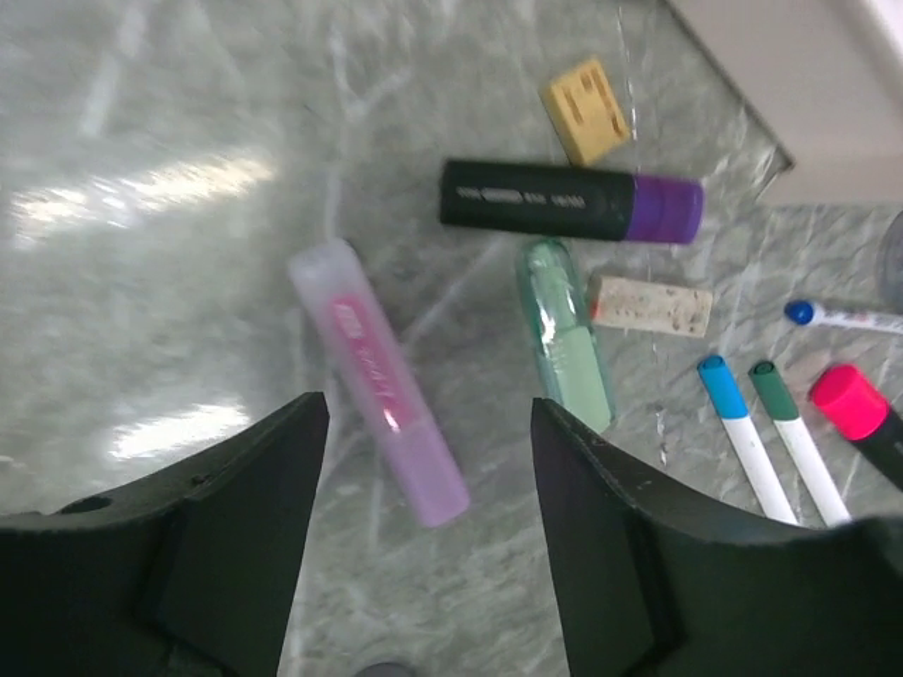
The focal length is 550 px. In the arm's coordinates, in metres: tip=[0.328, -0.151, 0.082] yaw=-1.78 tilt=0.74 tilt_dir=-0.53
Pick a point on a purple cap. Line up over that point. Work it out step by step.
Purple cap: pixel (666, 209)
Spot straight below the gripper: (392, 361)
Gap right in the image ≈ 0.108 m
Gap up in the image ≈ 0.057 m
Image right, in the arm's axes = (cos(yaw), sin(yaw)) = (cos(-1.78), sin(-1.78)) = (-0.208, -0.978)
Image up, in the arm's axes = (-sin(yaw), cos(yaw)) = (0.978, -0.208)
Move = gap right × image right + gap up × image up = 0.108 × (-0.208, -0.978) + 0.057 × (0.978, -0.208) = (0.033, -0.117) m
Target = tip + move = (0.328, -0.151) + (0.033, -0.117) = (0.361, -0.268) m
Distance to move = √(0.033² + (-0.117)²) = 0.122 m
Lined up already (within 0.02 m)? 0.122 ≥ 0.02, so no
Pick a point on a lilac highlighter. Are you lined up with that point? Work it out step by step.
Lilac highlighter: pixel (346, 318)
Spot straight below the gripper: (392, 361)
Gap right in the image ≈ -0.016 m
Gap up in the image ≈ 0.017 m
Image right, in the arm's axes = (cos(yaw), sin(yaw)) = (cos(-1.78), sin(-1.78)) = (-0.208, -0.978)
Image up, in the arm's axes = (-sin(yaw), cos(yaw)) = (0.978, -0.208)
Move = gap right × image right + gap up × image up = -0.016 × (-0.208, -0.978) + 0.017 × (0.978, -0.208) = (0.020, 0.012) m
Target = tip + move = (0.328, -0.151) + (0.020, 0.012) = (0.348, -0.139) m
Distance to move = √(0.020² + 0.012²) = 0.023 m
Lined up (within 0.02 m)? 0.023 ≥ 0.02, so no
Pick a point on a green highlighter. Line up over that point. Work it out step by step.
Green highlighter: pixel (567, 339)
Spot straight below the gripper: (392, 361)
Gap right in the image ≈ 0.072 m
Gap up in the image ≈ 0.005 m
Image right, in the arm's axes = (cos(yaw), sin(yaw)) = (cos(-1.78), sin(-1.78)) = (-0.208, -0.978)
Image up, in the arm's axes = (-sin(yaw), cos(yaw)) = (0.978, -0.208)
Move = gap right × image right + gap up × image up = 0.072 × (-0.208, -0.978) + 0.005 × (0.978, -0.208) = (-0.010, -0.071) m
Target = tip + move = (0.328, -0.151) + (-0.010, -0.071) = (0.318, -0.222) m
Distance to move = √((-0.010)² + (-0.071)²) = 0.072 m
Lined up already (within 0.02 m)? 0.072 ≥ 0.02, so no
